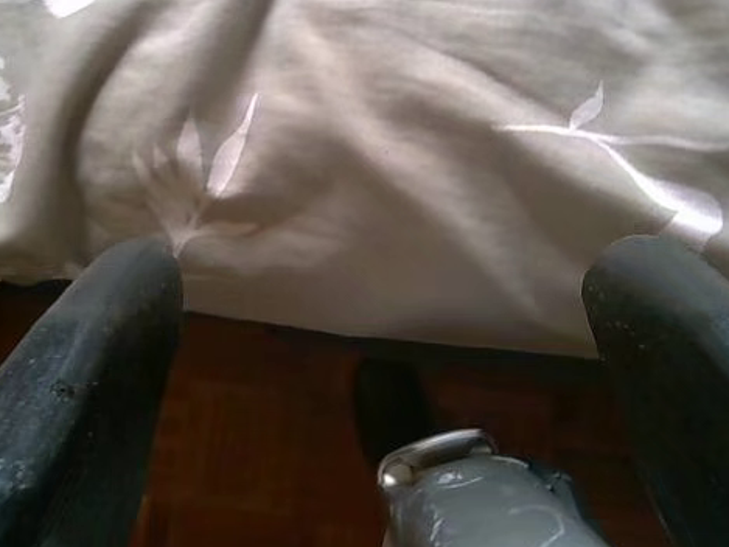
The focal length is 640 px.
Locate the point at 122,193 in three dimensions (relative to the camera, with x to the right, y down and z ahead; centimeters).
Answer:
(-9.7, -3.2, 24.7)

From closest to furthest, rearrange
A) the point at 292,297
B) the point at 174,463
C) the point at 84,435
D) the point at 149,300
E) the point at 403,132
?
the point at 84,435, the point at 149,300, the point at 403,132, the point at 292,297, the point at 174,463

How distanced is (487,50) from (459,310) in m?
0.104

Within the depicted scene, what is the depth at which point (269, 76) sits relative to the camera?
24.0cm

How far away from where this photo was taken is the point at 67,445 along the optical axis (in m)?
0.060

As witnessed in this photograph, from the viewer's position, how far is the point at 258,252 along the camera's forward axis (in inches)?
10.22

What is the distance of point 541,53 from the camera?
23.6cm

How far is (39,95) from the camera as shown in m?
0.239

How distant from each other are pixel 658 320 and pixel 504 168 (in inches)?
6.26

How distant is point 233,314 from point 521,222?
0.138 m

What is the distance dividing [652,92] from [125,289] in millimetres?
218

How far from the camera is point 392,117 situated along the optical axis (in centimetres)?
23.5

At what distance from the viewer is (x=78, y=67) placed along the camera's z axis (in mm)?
238

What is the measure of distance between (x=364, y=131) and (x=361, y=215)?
0.105 ft

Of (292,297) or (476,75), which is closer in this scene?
(476,75)

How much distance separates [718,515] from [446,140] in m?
0.179

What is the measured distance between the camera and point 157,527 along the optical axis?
724 mm

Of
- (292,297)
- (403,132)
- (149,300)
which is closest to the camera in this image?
(149,300)

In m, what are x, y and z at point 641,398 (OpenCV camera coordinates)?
(0.038, 0.017, 0.090)

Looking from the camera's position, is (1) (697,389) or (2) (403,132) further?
(2) (403,132)

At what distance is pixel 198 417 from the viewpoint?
720 mm

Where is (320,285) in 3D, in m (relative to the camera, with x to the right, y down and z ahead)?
(-0.019, 0.005, 0.267)

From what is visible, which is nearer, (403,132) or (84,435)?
(84,435)
